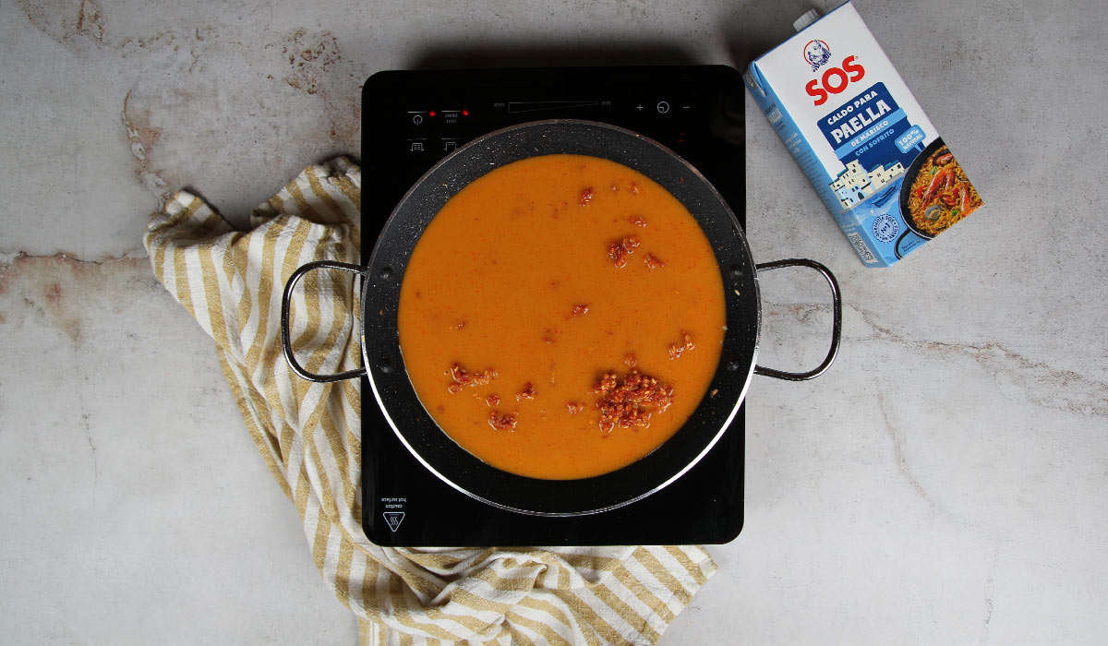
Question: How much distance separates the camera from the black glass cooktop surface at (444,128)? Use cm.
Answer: About 66.2 cm.

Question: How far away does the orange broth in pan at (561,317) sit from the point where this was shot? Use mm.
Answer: The camera is 602 mm from the orange broth in pan at (561,317).

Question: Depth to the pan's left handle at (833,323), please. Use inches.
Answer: Roughly 25.1 in from the viewpoint.

